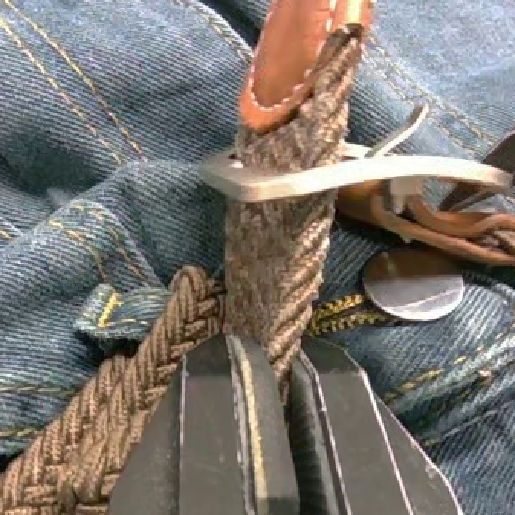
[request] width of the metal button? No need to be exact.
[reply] 18 mm
